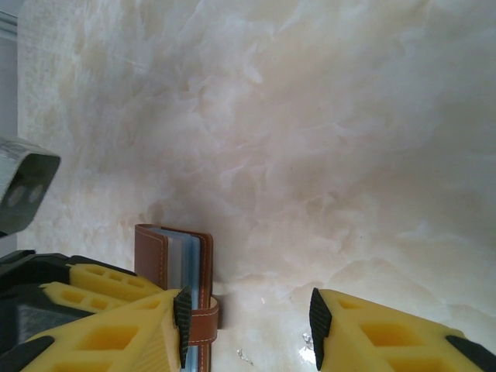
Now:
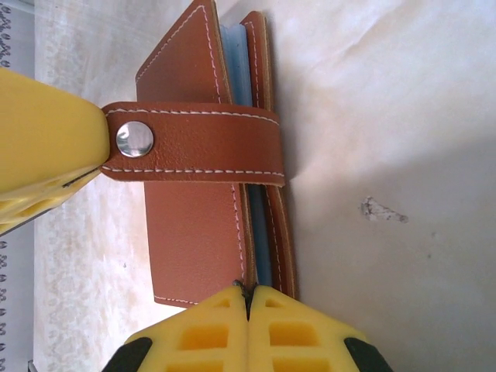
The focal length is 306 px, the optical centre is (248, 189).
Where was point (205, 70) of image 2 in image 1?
[171, 272]
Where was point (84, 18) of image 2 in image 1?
[77, 110]
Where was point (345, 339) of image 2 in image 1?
on the gripper
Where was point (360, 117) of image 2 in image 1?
[240, 312]
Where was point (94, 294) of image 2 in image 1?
hidden
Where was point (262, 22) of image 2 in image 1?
[202, 242]
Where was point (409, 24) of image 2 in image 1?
[258, 285]
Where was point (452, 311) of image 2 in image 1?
out of view
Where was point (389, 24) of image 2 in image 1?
[252, 279]
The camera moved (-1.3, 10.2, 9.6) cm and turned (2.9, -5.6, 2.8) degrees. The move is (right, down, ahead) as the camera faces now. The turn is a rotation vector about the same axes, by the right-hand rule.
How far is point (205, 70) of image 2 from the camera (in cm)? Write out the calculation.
In image 1: (171, 272)
Lens distortion: small
Corrected for the turn = (171, 272) rotated by (-2.9, 5.6, -2.8) degrees = (206, 290)
Shift in y = 290 − 70 = 220 px
Pixels from centre = 290 − 189 = 101 px
Depth = (focal length × move down − pixels from centre × move ahead) ÷ shift = (306 × 10.2 − 101 × 9.6) ÷ 220 = (3121.2 − 969.6) ÷ 220 = 2151.6 ÷ 220 = 9.8 cm
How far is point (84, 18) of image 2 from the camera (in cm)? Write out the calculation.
In image 1: (77, 110)
Lens distortion: small
Corrected for the turn = (77, 110) rotated by (-2.9, 5.6, -2.8) degrees = (113, 137)
Shift in y = 137 − 18 = 119 px
Pixels from centre = 137 − 189 = -52 px
Depth = (focal length × move down − pixels from centre × move ahead) ÷ shift = (306 × 10.2 − (-52) × 9.6) ÷ 119 = (3121.2 − (-499.2)) ÷ 119 = 3620.4 ÷ 119 = 30.4 cm
